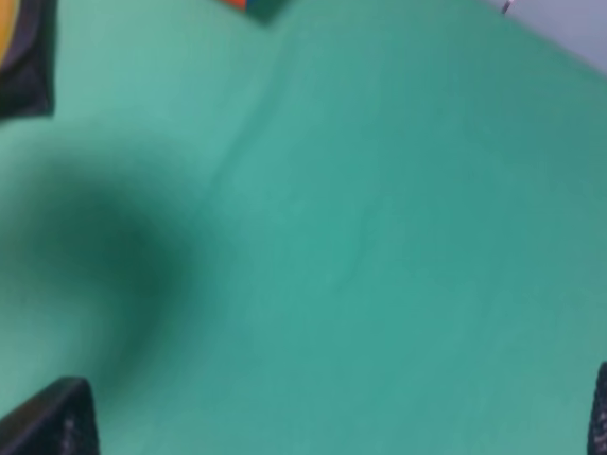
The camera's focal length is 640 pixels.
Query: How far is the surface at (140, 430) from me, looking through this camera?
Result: 40.6 cm
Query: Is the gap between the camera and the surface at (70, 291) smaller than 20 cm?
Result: nope
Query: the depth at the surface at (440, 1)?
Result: 61.3 cm
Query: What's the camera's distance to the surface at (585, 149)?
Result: 57.6 cm
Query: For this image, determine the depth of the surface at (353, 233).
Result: 49.5 cm
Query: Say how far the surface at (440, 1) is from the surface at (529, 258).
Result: 26.2 cm
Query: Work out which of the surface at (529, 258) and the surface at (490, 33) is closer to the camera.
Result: the surface at (529, 258)
